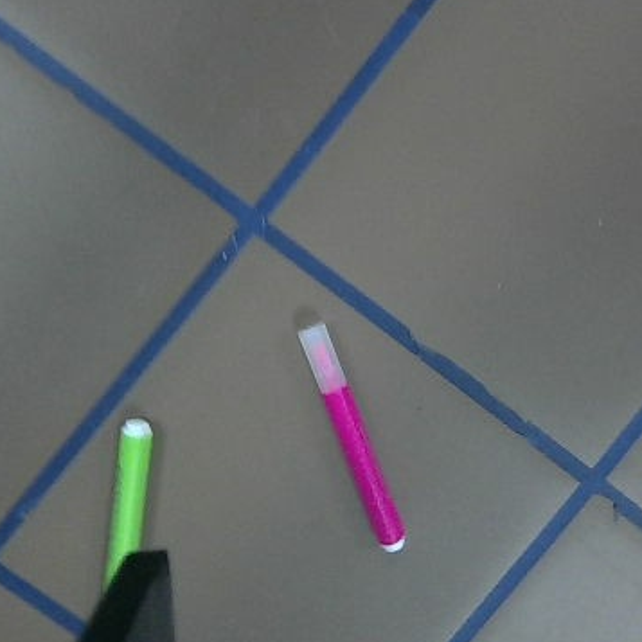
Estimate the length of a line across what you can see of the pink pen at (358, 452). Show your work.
Real size ≈ 13.6 cm
Opposite edges: (310, 326), (397, 550)
Apparent size = √((397 − 310)² + (550 − 326)²) = 240 px
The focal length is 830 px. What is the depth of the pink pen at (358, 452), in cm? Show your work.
Depth = focal length × real size ÷ apparent size = 830 × 13.6 ÷ 240 = 47.0 cm
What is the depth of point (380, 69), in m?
0.436
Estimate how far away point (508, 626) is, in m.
0.474
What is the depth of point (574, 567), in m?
0.472
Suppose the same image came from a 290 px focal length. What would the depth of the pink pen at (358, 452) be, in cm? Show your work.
Depth = focal length × real size ÷ apparent size = 290 × 13.6 ÷ 240 = 16.4 cm
